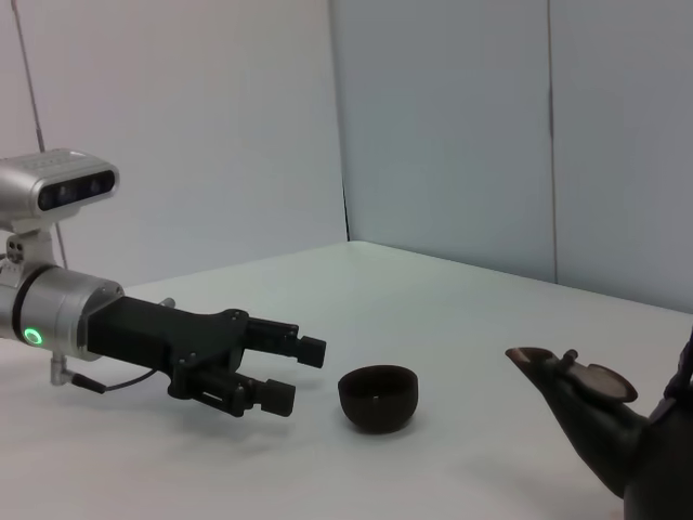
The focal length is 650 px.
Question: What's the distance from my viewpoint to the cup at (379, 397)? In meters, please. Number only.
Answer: 0.404

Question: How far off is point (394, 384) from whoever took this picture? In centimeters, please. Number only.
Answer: 43.2

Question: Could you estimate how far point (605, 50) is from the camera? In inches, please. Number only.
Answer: 23.6

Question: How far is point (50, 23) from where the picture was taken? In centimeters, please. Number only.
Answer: 74.2

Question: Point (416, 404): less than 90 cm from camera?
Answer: yes

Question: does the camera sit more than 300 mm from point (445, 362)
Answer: yes

